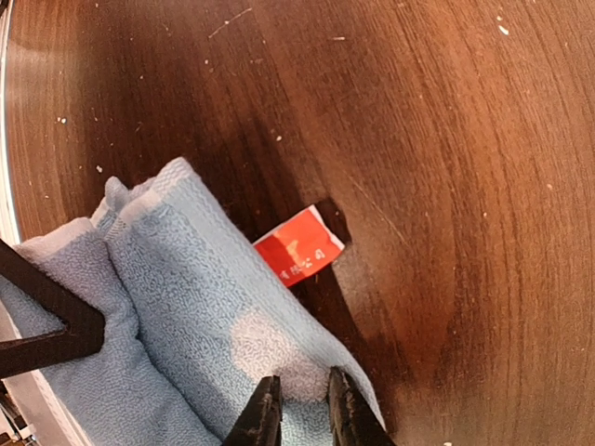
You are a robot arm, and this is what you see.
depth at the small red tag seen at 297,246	8.5 centimeters
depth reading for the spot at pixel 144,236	9.4 centimeters
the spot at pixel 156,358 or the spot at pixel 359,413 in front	The spot at pixel 359,413
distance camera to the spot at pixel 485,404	7.6 centimeters
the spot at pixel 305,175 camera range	8.7 centimeters
